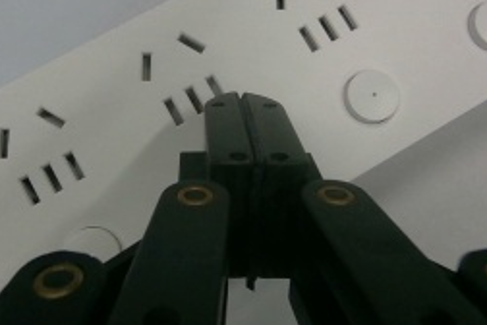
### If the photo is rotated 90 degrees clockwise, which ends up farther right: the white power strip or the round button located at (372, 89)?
the white power strip

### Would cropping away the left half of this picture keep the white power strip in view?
yes

